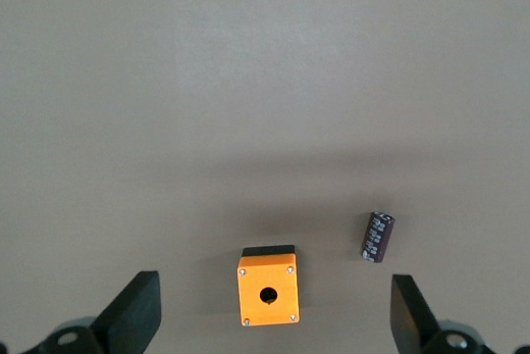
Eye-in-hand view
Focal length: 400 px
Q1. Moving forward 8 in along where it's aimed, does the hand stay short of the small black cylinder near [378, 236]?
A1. Yes

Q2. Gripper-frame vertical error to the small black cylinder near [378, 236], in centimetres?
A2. down by 10.5

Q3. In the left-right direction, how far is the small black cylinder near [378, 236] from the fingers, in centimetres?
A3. right by 11.0

